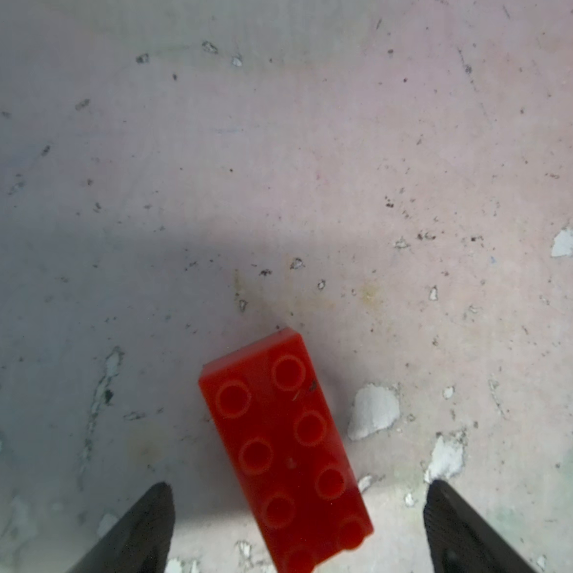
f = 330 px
Input: How far do the arm's fingertips sit from the red brick @ 286,454? A rough figure will do. Don't use digits.
Output: One centimetre.
